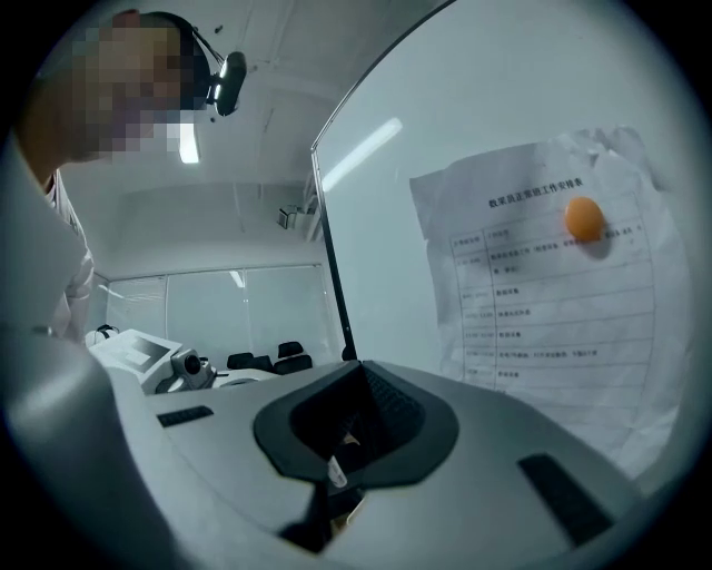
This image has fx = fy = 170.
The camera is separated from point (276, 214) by 239.5 centimeters.
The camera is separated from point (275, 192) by 242.7 centimeters.
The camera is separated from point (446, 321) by 13.7 centimeters.
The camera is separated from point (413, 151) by 15.5 centimeters.
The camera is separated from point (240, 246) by 207.0 centimeters.
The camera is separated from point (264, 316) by 201.4 centimeters.
